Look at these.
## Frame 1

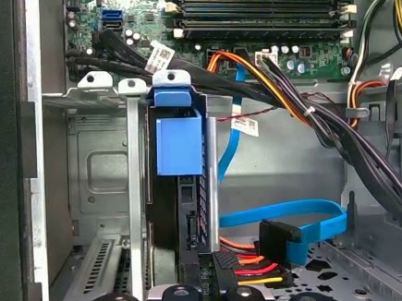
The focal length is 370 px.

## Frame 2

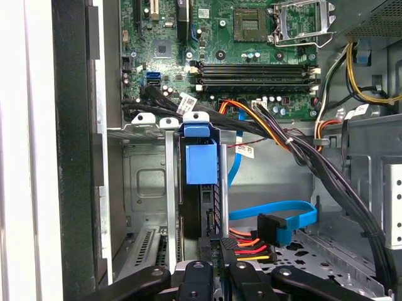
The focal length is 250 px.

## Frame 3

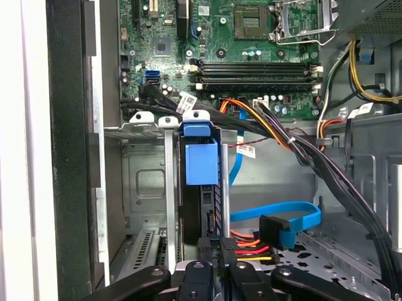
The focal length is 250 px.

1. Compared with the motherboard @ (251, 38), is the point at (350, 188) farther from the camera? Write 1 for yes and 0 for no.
0
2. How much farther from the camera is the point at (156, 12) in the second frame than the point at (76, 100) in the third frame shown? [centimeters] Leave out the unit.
15.2
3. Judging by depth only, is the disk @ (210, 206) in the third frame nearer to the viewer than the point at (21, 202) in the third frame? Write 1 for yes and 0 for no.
1
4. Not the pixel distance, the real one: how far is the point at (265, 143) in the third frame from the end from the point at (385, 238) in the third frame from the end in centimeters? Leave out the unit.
12.3
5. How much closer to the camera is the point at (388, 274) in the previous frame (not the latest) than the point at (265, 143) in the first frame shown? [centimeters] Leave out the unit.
14.7
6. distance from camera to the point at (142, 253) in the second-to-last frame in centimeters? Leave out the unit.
23.3
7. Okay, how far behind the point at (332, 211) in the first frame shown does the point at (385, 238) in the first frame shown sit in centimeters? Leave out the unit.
9.5
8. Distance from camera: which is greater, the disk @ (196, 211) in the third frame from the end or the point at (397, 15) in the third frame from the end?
point at (397, 15) in the third frame from the end
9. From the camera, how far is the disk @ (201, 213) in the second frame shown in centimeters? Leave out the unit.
17.2
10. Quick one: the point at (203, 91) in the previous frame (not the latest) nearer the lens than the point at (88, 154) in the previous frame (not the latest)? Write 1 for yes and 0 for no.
0
